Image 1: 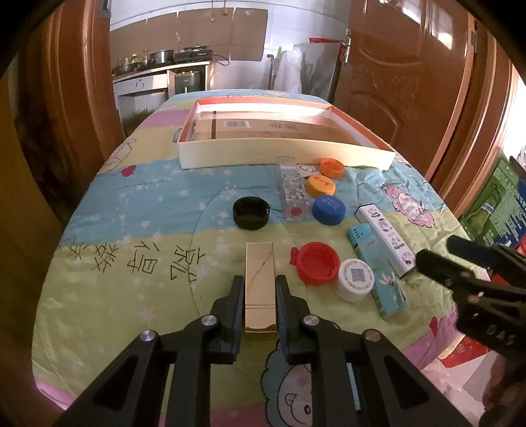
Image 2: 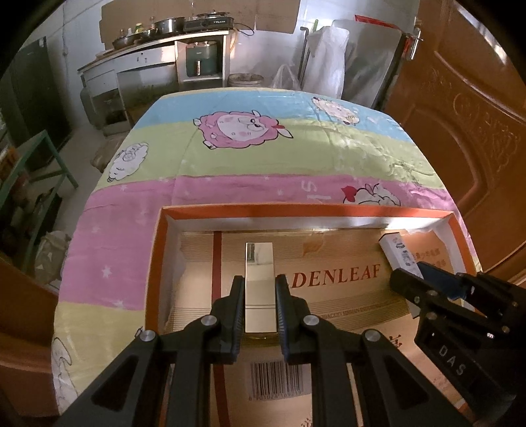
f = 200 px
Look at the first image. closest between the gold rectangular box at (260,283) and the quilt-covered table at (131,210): the gold rectangular box
